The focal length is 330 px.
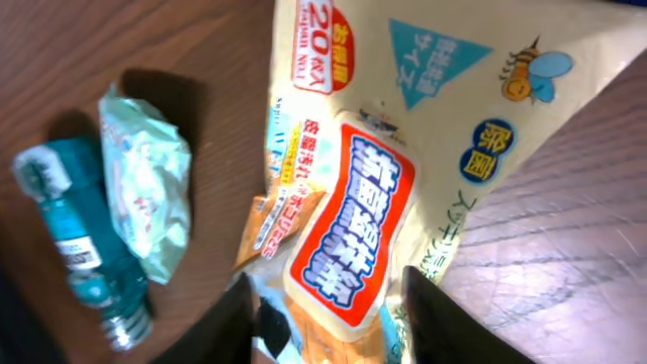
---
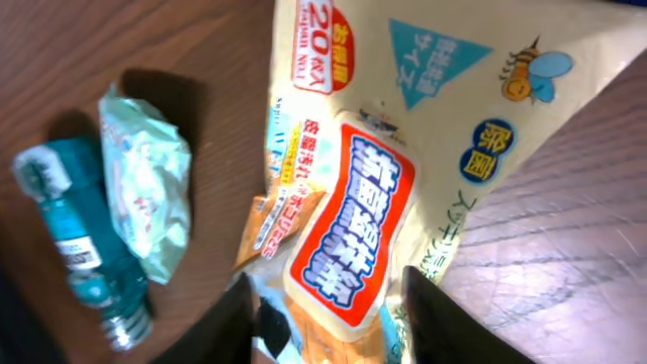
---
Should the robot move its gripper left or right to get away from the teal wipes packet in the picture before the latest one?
Right
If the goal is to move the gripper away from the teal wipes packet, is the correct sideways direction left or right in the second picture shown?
Right
